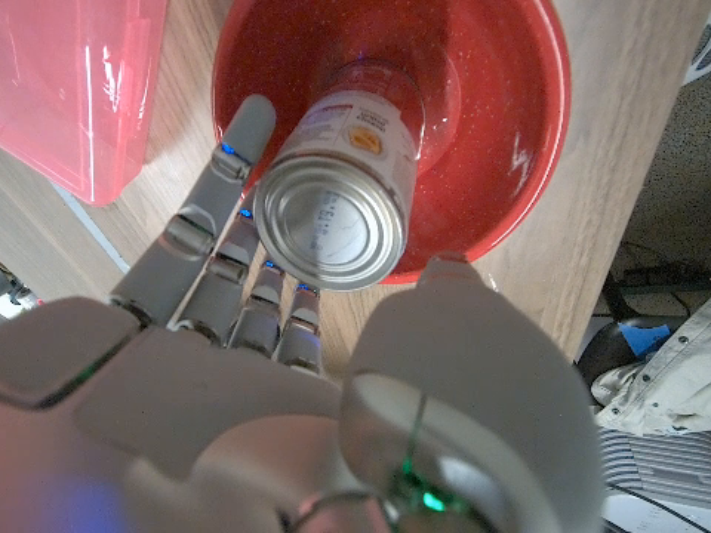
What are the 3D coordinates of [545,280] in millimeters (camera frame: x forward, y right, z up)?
(264, 136, -10)

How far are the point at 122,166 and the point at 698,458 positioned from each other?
4.922 feet

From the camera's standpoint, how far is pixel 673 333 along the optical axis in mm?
849

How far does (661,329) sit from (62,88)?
112.8cm

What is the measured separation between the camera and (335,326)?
0.351 meters

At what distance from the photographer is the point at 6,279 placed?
64.8 centimetres

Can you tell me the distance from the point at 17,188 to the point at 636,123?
52.2cm

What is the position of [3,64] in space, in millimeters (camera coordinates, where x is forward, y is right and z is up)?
(196, -243, 130)

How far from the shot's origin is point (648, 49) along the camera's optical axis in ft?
0.561

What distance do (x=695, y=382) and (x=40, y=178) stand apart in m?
1.237

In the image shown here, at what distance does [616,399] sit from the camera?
92.6 centimetres

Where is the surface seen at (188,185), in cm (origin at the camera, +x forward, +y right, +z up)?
(26.5, -14.4, 6.4)

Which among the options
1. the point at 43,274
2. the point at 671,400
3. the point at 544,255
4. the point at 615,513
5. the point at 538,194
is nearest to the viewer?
the point at 538,194

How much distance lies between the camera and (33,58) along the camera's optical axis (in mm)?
204

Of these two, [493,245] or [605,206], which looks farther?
[605,206]

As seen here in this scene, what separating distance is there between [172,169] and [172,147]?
0.067ft

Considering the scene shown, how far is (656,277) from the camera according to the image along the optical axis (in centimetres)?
131.5

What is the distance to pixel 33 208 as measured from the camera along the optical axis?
1.068ft

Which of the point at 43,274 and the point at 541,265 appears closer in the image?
the point at 541,265

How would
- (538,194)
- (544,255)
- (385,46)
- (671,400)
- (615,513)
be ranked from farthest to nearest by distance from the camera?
(615,513), (671,400), (544,255), (385,46), (538,194)

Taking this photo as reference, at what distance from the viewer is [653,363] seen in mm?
854

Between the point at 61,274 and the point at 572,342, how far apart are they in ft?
1.983

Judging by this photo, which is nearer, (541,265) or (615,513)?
(541,265)
